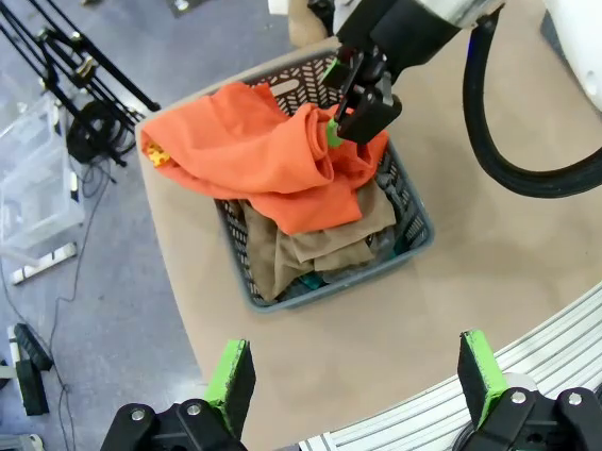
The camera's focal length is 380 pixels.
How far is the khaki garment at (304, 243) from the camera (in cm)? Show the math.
Real span ≈ 15.8 cm
Edges: (247, 252), (376, 232)
Span in pixels = √((376 - 247)² + (252 - 232)²) = 131 px
Distance = focal length × real span / span in pixels = 380 × 15.8 / 131 = 45.8 cm
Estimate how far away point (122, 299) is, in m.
1.40
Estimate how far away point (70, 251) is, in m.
1.44
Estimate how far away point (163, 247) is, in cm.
56.0
